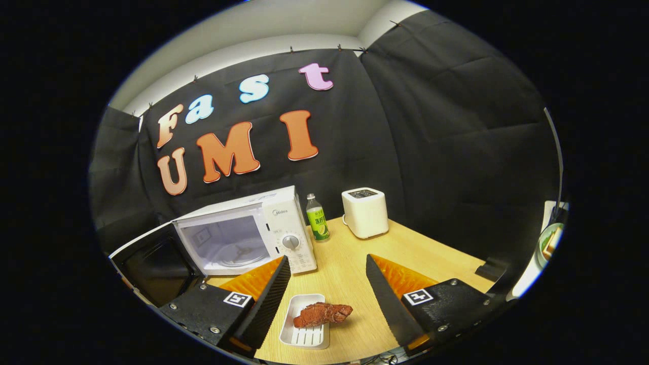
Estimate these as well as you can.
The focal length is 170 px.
depth check: the green-labelled bottle at pixel x=317, y=218 vs the microwave at pixel x=284, y=223, which is farther
[a] the green-labelled bottle
[b] the microwave
a
Which is nearer to us in this shot, the surface at x=315, y=110 or the white toaster at pixel x=364, y=212?
[a] the surface at x=315, y=110
[b] the white toaster at pixel x=364, y=212
b
Which is closer: the surface at x=347, y=258, the surface at x=440, y=279?
[a] the surface at x=440, y=279
[b] the surface at x=347, y=258
a
Quick one: depth of the surface at x=273, y=99?
[a] 35.0 cm
[b] 73.9 cm
b
Estimate the distance between the camera and the surface at x=372, y=170.
[a] 14.4 cm
[b] 47.9 cm
[c] 26.3 cm
[d] 87.3 cm
d
